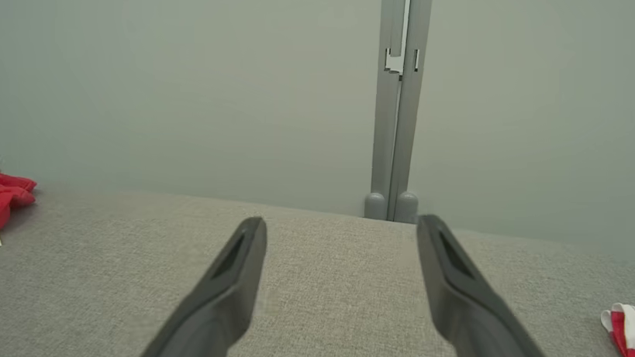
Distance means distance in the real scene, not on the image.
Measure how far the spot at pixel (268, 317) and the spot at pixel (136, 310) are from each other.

Approx. 3.7 inches.

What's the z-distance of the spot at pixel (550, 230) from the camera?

Approx. 24.9 inches.

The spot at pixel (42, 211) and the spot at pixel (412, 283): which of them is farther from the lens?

The spot at pixel (42, 211).

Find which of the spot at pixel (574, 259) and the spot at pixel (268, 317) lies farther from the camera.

The spot at pixel (574, 259).

